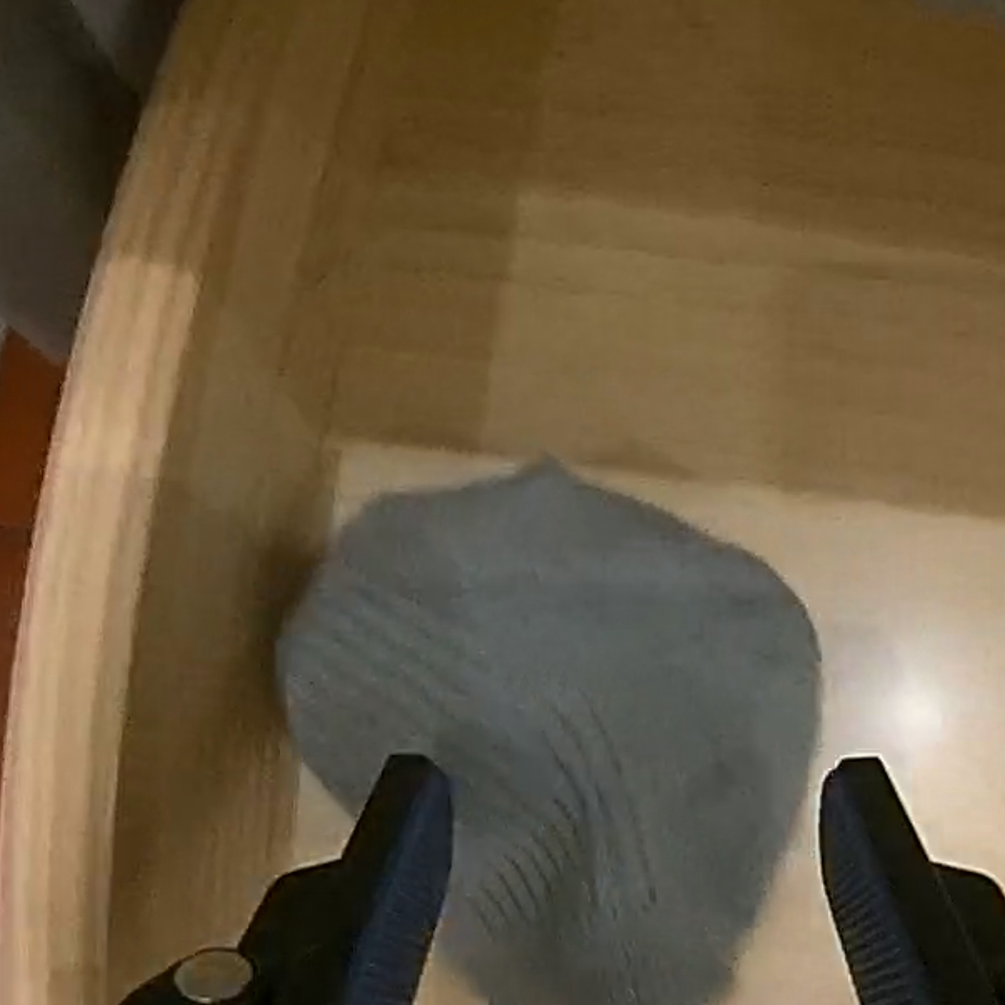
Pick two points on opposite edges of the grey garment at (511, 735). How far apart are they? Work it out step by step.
True size ≈ 8.0 cm
Opposite edges: (286, 625), (777, 865)
Apparent size = √((777 − 286)² + (865 − 625)²) = 547 px
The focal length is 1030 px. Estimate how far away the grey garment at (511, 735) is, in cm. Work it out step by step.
Distance = focal length × true size ÷ apparent size = 1030 × 8.0 ÷ 547 = 15.1 cm
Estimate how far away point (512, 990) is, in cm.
14.1
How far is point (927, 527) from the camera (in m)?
0.19
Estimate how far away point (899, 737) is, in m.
0.18
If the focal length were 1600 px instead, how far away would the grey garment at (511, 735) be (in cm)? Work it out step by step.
Distance = focal length × true size ÷ apparent size = 1600 × 8.0 ÷ 547 = 23.4 cm
